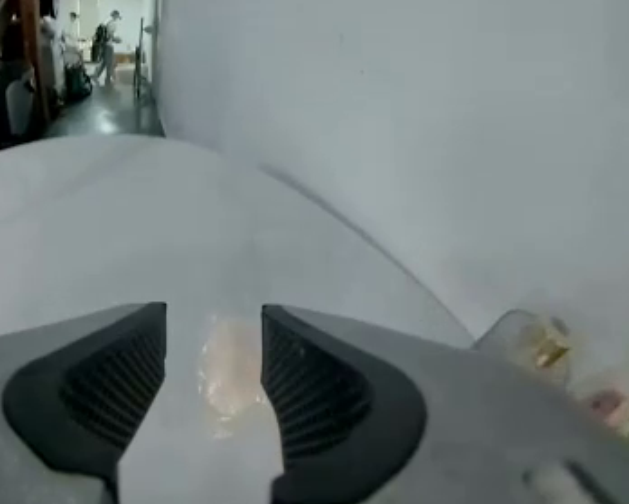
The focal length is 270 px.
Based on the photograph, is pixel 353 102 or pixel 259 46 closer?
pixel 353 102

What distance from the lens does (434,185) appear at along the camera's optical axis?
266 millimetres

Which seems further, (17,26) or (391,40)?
(17,26)

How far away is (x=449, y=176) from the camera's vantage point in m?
0.251

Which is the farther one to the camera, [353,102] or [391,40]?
[353,102]

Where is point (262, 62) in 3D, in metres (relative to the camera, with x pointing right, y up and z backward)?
(-0.080, 0.376, -0.457)

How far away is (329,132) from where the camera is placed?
1.195ft

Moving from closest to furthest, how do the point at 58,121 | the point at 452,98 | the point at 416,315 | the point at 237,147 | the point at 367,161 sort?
the point at 452,98
the point at 416,315
the point at 367,161
the point at 237,147
the point at 58,121

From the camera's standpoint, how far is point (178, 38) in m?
1.121

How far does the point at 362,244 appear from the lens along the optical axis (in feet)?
1.121

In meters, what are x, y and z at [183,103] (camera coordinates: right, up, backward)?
(-0.664, 0.779, -1.178)

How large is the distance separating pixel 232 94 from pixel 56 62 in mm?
3090

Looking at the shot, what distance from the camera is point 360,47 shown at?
0.280 m

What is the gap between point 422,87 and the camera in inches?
9.58

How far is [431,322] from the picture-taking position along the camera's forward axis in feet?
0.907

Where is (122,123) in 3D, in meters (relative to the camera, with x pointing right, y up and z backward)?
(-1.932, 1.268, -2.090)

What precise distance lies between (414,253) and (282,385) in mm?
229

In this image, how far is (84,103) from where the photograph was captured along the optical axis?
7.041 ft

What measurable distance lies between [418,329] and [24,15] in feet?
9.941

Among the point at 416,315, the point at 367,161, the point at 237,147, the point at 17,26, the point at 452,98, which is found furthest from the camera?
the point at 17,26

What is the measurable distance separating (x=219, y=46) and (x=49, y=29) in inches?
107.06

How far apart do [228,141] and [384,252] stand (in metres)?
0.561

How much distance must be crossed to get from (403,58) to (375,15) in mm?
69
